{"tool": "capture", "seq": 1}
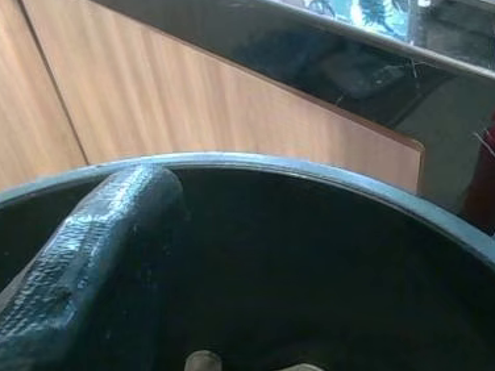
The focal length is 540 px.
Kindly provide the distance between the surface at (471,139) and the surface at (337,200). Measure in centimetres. 28.4 cm
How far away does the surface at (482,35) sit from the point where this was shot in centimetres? 43.4 cm
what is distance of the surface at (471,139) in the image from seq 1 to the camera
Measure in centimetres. 44.0 cm
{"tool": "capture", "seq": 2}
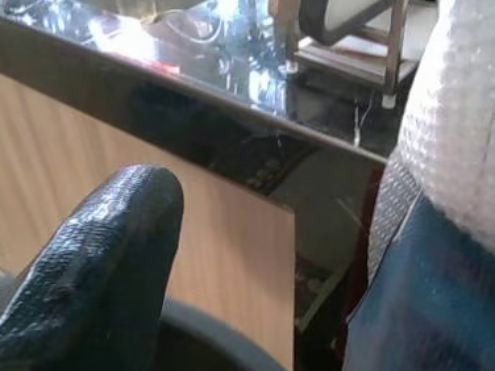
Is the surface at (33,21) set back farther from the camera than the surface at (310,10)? yes
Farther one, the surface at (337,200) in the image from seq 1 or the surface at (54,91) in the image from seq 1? the surface at (54,91) in the image from seq 1
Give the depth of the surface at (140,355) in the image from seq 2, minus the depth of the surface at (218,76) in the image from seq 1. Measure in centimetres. -65.3 cm
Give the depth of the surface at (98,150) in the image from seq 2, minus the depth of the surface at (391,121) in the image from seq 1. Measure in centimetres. 24.8 cm
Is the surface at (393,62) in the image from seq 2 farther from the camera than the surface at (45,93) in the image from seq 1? no
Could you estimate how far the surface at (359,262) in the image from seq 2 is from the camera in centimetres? 50.1 cm
